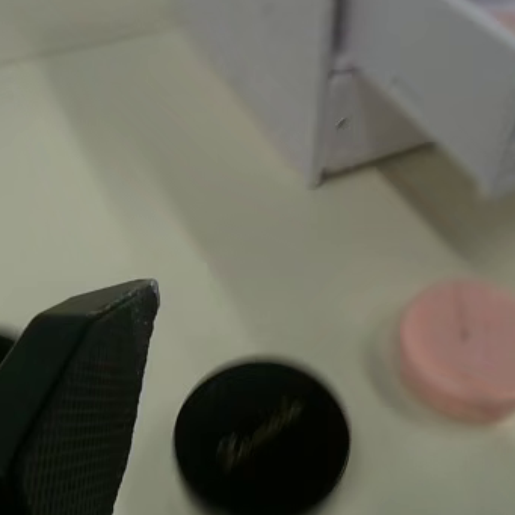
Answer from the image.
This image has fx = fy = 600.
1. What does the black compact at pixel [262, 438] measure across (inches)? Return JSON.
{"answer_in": 2.1}
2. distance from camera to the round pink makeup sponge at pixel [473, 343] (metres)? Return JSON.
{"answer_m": 0.218}
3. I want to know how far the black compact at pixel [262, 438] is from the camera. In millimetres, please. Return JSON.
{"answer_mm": 182}
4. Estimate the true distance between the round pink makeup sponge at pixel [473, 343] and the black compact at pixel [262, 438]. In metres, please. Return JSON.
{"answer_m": 0.086}
